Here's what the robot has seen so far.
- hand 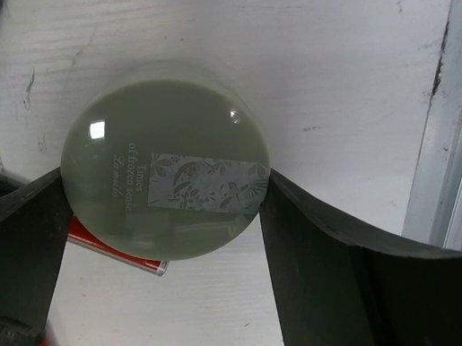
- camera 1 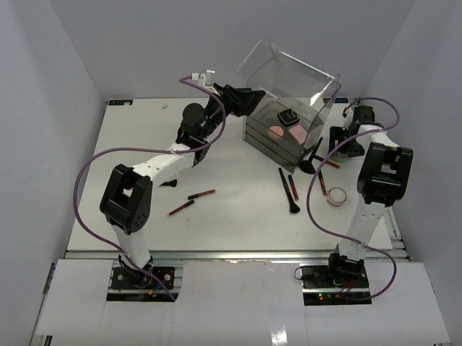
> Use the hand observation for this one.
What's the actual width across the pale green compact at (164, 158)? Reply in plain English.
The width of the pale green compact at (164, 158) is 2.9 inches.
